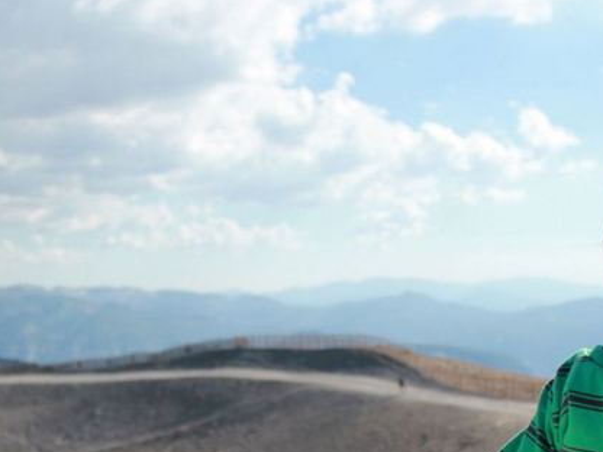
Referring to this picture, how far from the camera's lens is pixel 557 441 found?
9.57 ft

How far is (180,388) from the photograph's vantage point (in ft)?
149

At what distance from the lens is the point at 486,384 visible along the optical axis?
39.7m

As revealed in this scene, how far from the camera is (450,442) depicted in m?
30.7

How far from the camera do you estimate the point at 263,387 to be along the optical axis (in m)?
43.5

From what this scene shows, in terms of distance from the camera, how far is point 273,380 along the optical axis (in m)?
44.4

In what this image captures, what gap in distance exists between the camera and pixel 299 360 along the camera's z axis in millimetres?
48469

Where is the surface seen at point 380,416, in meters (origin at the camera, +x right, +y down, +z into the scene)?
(2.93, 7.13, 34.95)

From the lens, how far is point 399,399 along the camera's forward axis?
121 feet

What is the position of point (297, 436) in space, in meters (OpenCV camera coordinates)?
(-0.14, 8.10, 35.72)

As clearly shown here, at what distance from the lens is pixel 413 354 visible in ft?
153
